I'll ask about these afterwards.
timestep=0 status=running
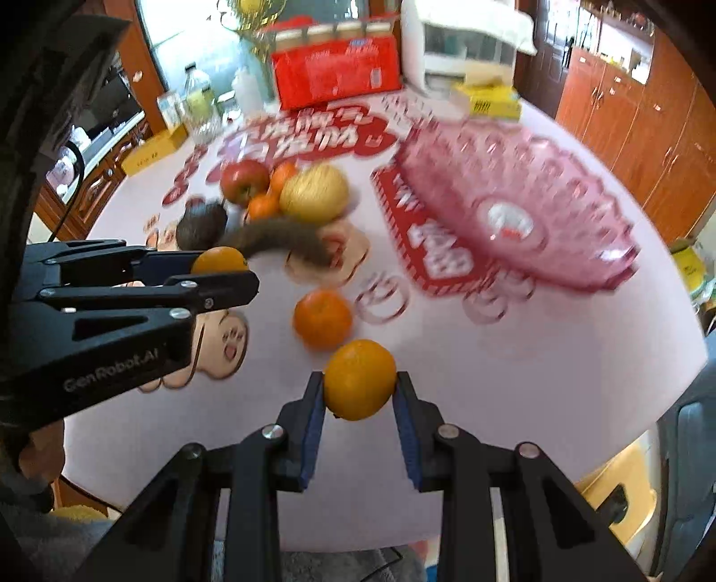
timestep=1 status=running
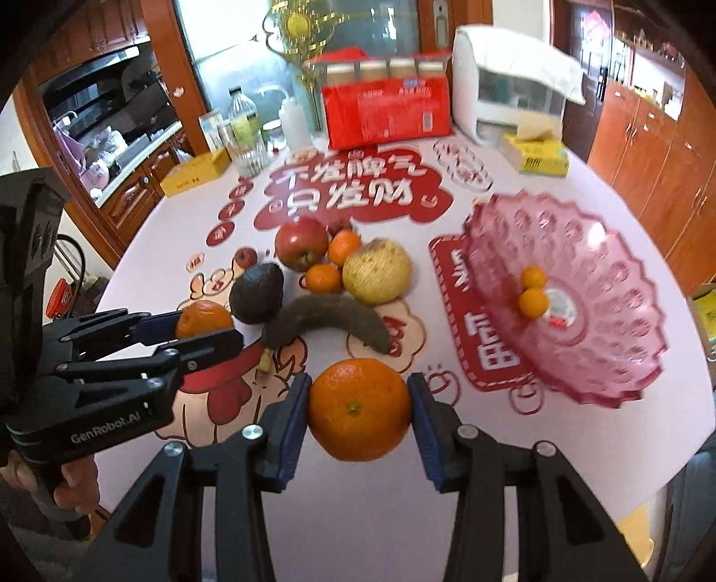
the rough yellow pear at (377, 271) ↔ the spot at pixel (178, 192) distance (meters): 0.626
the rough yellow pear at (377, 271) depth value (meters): 0.253
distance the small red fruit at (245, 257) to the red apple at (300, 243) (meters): 0.092
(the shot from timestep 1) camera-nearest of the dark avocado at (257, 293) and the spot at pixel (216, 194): dark avocado at (257, 293)
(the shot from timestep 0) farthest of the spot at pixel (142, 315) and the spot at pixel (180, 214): spot at pixel (180, 214)
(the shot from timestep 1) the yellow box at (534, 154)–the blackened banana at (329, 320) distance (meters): 0.497
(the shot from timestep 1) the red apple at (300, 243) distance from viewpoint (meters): 0.292
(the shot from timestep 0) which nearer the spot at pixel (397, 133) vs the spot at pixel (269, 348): spot at pixel (269, 348)
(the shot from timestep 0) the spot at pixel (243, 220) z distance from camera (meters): 0.297
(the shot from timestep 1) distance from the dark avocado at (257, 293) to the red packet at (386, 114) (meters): 0.457
